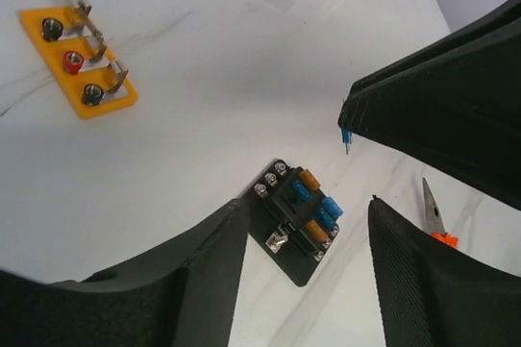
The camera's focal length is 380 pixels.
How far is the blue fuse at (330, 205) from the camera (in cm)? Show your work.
True span ~ 1.9 cm
Edges: (324, 199), (339, 216)
Span in the image = sqrt((339 - 324)**2 + (216 - 199)**2) = 23 px
Distance from the camera = focal length * true span / span in the image = 380 * 1.9 / 23 = 31.4 cm
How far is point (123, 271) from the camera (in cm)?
7.9
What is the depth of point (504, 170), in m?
0.137
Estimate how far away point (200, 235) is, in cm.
10.5
